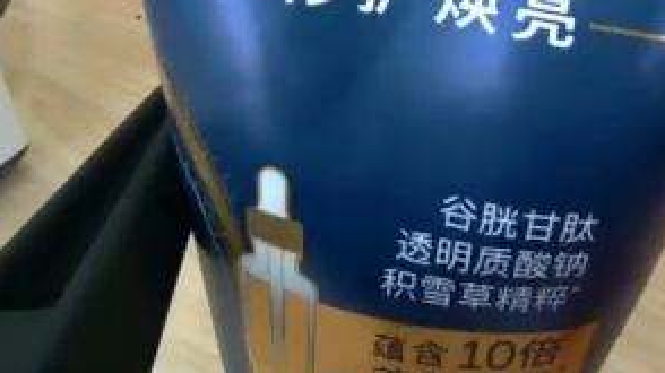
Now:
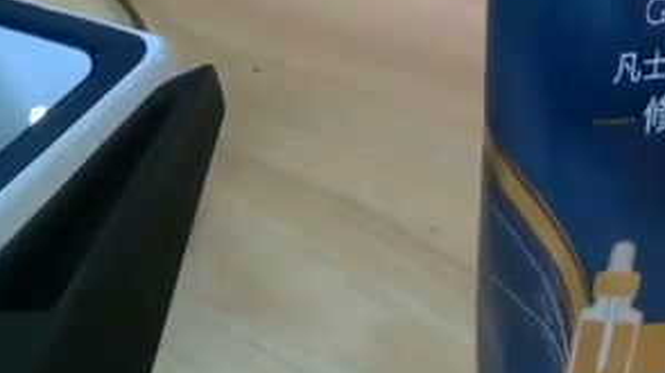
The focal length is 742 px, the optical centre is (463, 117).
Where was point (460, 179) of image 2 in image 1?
hidden
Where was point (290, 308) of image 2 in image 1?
hidden
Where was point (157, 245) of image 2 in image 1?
on the gripper
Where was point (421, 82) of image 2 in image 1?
hidden
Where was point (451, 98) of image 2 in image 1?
hidden
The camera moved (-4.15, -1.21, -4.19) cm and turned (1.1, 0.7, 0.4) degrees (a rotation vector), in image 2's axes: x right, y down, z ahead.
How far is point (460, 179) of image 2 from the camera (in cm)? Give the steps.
Same point in image 1: hidden, so can't triangulate
Depth ~ 29.3 cm
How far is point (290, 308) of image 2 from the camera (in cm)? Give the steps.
Same point in image 1: hidden, so can't triangulate
Depth ~ 23.3 cm
